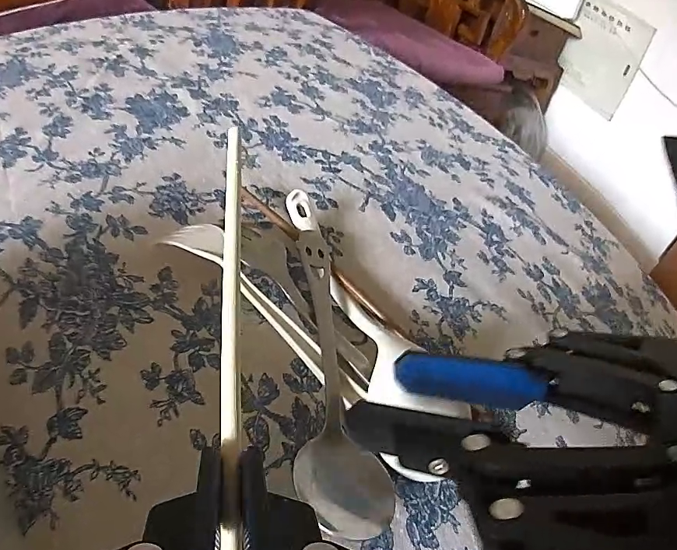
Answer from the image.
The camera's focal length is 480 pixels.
**The spot at <166, 170> is how far from the camera? In mm, please.**
291

**How far off is the spot at <146, 281> from whoever took this picture? In mm, please.**
225

**which one closer to camera, the spot at <544, 388> or the spot at <243, 183>?**
spot at <544, 388>

**How far is the spot at <317, 480> from where the picture was taken? In mm, please.**
177

**Okay, the spot at <485, 204> versus the spot at <68, 112>: which one's closer to the camera?**
spot at <68, 112>

